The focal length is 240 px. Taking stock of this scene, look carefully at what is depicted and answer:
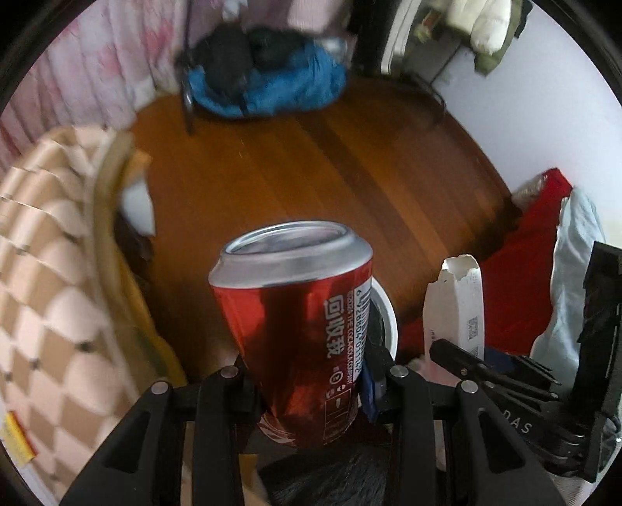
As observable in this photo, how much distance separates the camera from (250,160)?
716 mm

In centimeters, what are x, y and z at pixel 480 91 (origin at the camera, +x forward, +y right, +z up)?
(91.0, 103.3, 107.0)

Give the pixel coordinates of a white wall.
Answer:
(544, 97)

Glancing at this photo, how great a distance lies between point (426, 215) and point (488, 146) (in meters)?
0.925

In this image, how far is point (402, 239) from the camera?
78.8 cm

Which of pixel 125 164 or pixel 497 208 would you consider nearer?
pixel 125 164

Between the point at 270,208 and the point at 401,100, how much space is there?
44.80 inches

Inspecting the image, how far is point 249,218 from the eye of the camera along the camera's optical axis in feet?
2.162

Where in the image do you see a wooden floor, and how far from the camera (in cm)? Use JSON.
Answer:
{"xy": [311, 167], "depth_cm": 76.9}

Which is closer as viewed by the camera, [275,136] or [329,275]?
[329,275]

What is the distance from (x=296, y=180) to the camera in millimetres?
737

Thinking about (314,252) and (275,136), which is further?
(275,136)

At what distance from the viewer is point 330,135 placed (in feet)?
2.769

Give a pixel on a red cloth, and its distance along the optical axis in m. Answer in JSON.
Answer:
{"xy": [517, 280], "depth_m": 0.423}

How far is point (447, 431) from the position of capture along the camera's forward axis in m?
0.061

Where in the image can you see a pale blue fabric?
(572, 273)

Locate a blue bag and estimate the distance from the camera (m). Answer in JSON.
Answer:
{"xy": [280, 86], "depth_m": 0.639}

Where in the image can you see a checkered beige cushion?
(51,280)

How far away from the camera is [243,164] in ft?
2.310

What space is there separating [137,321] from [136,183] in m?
0.302

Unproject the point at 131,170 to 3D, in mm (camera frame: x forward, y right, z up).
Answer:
(323, -338, 173)

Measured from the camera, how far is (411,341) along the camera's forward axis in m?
0.499

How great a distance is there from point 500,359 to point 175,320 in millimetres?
637
